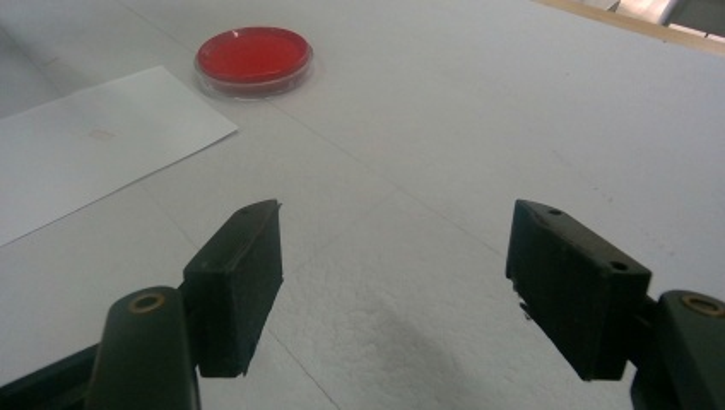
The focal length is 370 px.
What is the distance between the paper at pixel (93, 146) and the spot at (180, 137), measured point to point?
0.046 m
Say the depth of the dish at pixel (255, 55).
0.251 m
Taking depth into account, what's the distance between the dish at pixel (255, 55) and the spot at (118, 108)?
0.092 m
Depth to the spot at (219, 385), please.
0.123 m
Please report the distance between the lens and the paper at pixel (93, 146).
0.204 m
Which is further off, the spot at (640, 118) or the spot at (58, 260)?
the spot at (640, 118)
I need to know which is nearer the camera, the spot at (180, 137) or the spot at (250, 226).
the spot at (250, 226)
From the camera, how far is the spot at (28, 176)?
0.187 m
